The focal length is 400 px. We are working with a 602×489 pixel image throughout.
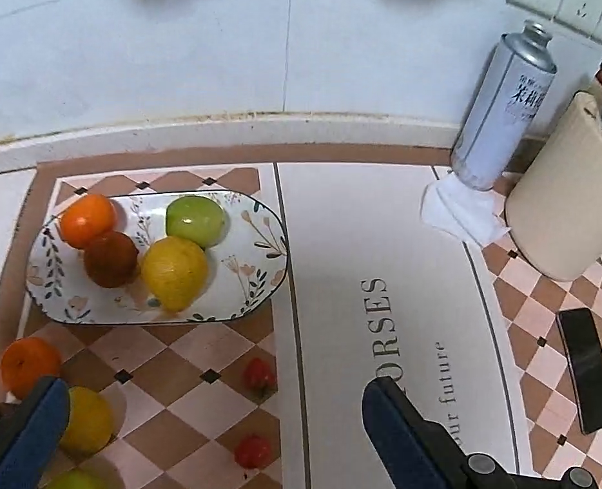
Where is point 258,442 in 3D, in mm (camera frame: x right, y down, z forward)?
(-30, 162, 299)

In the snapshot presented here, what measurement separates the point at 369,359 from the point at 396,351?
0.100ft

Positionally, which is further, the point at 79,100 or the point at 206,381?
the point at 79,100

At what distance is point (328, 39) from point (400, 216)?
22.6 centimetres

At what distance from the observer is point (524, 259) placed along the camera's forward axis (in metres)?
0.473

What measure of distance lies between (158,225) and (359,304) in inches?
9.16

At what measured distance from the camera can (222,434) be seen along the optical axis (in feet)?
1.037

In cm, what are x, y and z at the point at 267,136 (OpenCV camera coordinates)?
(-4.0, -14.2, 51.4)

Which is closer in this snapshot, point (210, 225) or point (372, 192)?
point (210, 225)

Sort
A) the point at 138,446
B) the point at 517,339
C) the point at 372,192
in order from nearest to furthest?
the point at 138,446 → the point at 517,339 → the point at 372,192

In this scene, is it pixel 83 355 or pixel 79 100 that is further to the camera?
pixel 79 100

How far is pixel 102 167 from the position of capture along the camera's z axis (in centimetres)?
47.5

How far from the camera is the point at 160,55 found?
397mm

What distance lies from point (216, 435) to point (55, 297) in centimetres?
21.5

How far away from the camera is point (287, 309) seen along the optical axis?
39.5cm

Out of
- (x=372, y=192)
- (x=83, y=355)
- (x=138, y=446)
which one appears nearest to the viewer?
(x=138, y=446)

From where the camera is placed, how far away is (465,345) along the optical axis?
15.59 inches

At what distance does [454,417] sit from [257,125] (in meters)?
0.409

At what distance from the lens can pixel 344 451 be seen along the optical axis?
0.322 meters

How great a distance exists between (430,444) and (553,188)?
0.444 m

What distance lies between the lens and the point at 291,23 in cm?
39.3

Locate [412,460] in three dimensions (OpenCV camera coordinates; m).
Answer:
(0.029, 0.049, 0.082)

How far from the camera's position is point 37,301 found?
12.95 inches
